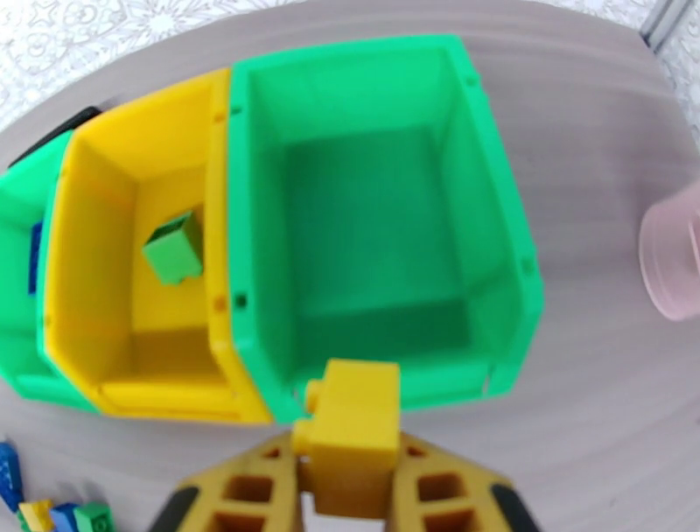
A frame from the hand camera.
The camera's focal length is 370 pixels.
Question: If I'm looking through this camera, how far away is the spot at pixel x=611, y=227? No need to be exact. Write numbers in words.
Answer: twenty centimetres

Question: Order the spot at pixel x=248, y=397 and the spot at pixel x=469, y=242 by distance to the camera: which is closest?
Answer: the spot at pixel x=248, y=397

Question: Depth reading at the spot at pixel x=353, y=507? No need to be exact. Write numbers in words.
Answer: seven centimetres

Question: what is distance of the spot at pixel x=222, y=40 to the camera
No need to be exact. Write numbers in words.
Answer: twenty-seven centimetres

Question: What depth would a depth sensor at the camera report for the spot at pixel x=351, y=114? No need to be exact. Write numbers in words.
Answer: twenty-one centimetres

